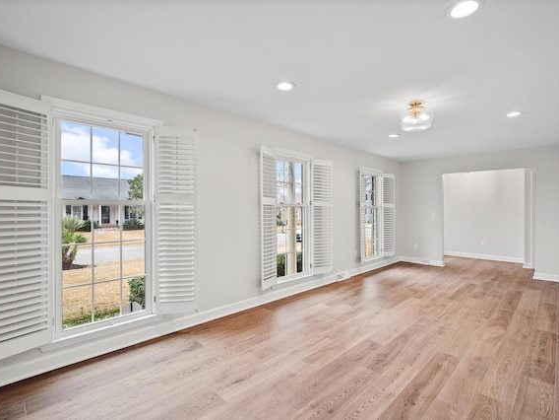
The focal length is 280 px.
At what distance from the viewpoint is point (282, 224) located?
442 cm

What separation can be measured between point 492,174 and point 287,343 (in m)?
7.32

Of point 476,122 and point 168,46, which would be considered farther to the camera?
point 476,122

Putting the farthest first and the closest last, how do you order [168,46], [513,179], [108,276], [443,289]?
[513,179]
[443,289]
[108,276]
[168,46]

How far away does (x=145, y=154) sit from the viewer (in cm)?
289

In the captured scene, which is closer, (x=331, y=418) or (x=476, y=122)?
(x=331, y=418)

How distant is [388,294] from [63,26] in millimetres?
4623

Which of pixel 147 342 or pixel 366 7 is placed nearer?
pixel 366 7

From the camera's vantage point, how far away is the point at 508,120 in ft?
12.0

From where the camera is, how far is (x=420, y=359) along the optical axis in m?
2.40

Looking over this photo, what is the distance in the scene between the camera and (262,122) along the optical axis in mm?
3843

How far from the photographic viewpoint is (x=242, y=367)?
91.3 inches

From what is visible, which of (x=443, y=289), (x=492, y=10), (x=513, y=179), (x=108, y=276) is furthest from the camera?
(x=513, y=179)

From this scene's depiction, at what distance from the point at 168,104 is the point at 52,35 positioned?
3.57ft

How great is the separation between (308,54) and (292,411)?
2.52 metres

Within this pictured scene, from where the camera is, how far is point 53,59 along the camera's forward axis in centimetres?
230

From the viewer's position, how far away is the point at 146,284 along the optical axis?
2.88m

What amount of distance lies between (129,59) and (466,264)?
743 cm

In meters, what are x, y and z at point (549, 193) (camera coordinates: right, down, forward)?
(4.92, -0.29, 4.98)

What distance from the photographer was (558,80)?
2.49 m

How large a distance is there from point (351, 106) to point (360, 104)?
0.12m

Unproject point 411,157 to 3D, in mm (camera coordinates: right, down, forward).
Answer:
(3013, -1194, 6296)

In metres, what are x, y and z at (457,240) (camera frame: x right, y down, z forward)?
(4.95, 0.84, 7.67)
